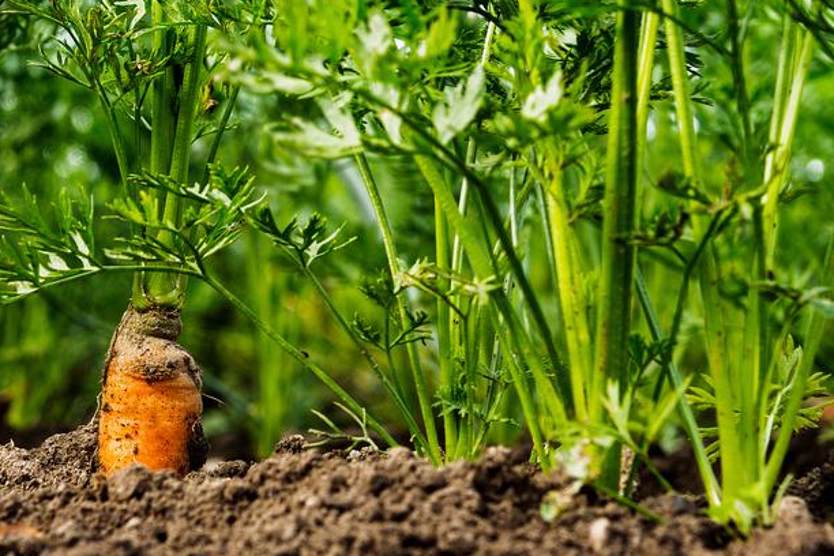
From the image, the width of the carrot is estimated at 3.3cm.
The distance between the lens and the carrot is 68.9cm.
